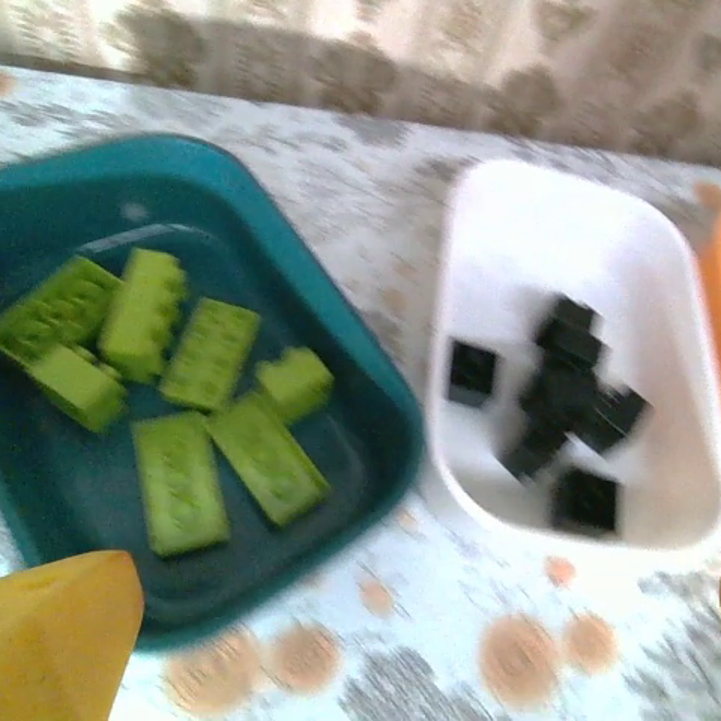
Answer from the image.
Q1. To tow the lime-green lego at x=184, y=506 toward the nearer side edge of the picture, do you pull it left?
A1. yes

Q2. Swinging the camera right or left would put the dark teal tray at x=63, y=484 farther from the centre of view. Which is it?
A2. right

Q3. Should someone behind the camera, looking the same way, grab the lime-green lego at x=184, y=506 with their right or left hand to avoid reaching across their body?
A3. left

